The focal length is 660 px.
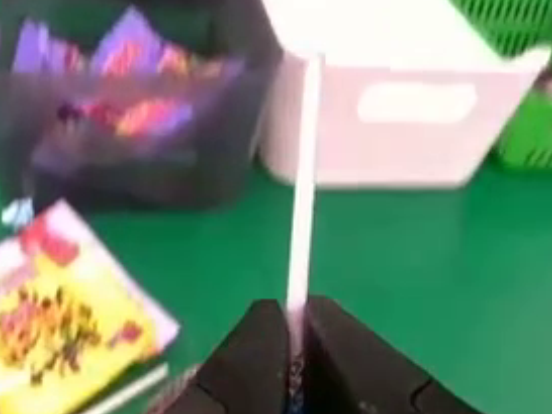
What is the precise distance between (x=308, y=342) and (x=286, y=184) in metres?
0.266

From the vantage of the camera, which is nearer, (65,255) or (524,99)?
(65,255)

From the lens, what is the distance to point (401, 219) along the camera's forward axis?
0.348m

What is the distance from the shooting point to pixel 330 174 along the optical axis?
0.349 metres

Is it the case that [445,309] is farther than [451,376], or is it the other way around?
[445,309]

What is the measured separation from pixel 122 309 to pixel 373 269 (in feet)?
0.402

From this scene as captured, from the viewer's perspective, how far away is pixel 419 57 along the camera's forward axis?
1.460 ft

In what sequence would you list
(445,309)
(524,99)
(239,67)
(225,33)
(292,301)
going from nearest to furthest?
1. (292,301)
2. (445,309)
3. (239,67)
4. (524,99)
5. (225,33)

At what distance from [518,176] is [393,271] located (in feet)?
0.401

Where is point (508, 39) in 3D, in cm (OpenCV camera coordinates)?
(16.3, -11.9, 48.5)

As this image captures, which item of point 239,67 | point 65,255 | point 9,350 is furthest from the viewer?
point 239,67

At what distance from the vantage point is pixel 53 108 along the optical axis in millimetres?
263

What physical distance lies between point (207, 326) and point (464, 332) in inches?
4.46

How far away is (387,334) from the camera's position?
11.35 inches

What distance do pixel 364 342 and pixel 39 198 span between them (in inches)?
9.79

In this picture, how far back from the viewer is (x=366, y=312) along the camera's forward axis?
0.972ft

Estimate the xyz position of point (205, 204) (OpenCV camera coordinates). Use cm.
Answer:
(-3.6, -0.1, 32.4)

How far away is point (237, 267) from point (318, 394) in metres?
0.223

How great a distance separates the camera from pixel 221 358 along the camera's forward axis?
7.9cm

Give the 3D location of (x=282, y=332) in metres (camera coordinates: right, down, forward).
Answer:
(0.001, 0.017, 0.090)

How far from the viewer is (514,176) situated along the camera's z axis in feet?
1.288

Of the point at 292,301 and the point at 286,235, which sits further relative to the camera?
the point at 286,235

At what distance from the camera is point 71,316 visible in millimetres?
249
